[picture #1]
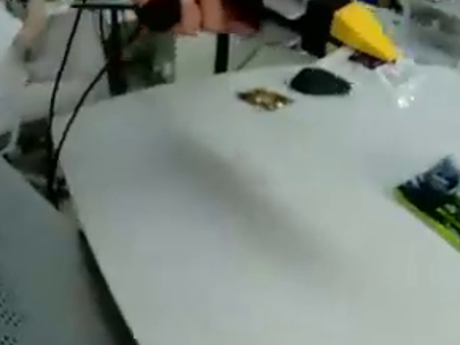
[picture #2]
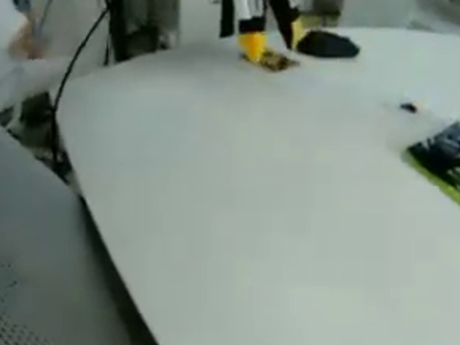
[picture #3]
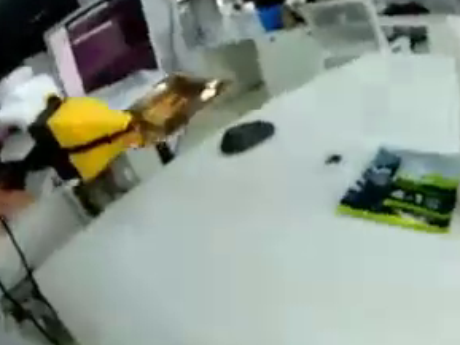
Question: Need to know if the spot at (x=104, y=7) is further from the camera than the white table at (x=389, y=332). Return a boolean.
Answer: True

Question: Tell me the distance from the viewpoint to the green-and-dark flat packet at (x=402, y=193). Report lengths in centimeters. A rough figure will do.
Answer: From the lens, the green-and-dark flat packet at (x=402, y=193) is about 32 centimetres away.

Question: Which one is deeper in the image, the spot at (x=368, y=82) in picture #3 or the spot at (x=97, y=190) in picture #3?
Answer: Of the pair the spot at (x=97, y=190) in picture #3 and the spot at (x=368, y=82) in picture #3, the one farther out is the spot at (x=97, y=190) in picture #3.

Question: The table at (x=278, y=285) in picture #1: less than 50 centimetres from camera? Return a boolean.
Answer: True

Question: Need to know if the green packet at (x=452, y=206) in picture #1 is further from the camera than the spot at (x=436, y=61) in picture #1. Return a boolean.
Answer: False

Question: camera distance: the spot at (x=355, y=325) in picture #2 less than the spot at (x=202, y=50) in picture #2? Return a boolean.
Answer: True

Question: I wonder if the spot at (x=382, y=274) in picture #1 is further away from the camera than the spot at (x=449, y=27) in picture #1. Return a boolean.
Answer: False

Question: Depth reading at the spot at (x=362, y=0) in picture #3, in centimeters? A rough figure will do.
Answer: The range from the camera to the spot at (x=362, y=0) in picture #3 is 158 centimetres.

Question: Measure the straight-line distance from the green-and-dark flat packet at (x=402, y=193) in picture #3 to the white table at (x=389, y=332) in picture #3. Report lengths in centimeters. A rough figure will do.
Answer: The direct distance between the green-and-dark flat packet at (x=402, y=193) in picture #3 and the white table at (x=389, y=332) in picture #3 works out to 17 centimetres.

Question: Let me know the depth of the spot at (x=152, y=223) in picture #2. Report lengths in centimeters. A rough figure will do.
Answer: The spot at (x=152, y=223) in picture #2 appears at a camera distance of 23 centimetres.

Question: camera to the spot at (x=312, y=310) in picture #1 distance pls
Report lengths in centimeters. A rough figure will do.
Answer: The depth of the spot at (x=312, y=310) in picture #1 is 20 centimetres.

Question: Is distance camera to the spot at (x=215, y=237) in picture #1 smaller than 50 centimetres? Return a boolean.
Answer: True

